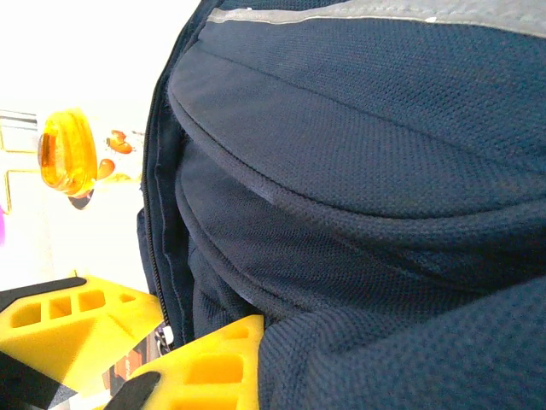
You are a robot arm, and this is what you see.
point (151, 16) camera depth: 0.420 meters
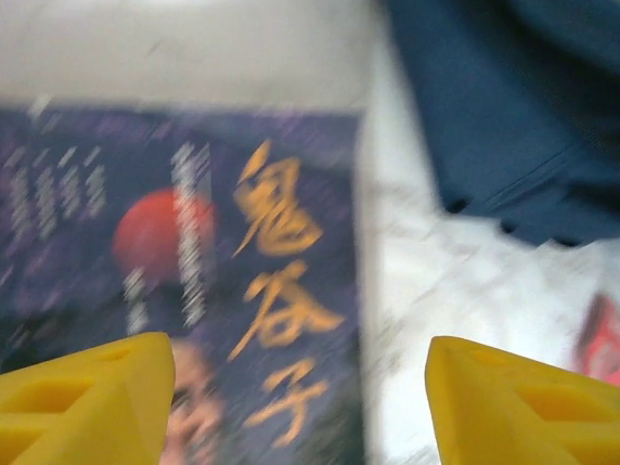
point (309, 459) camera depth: 0.187 meters
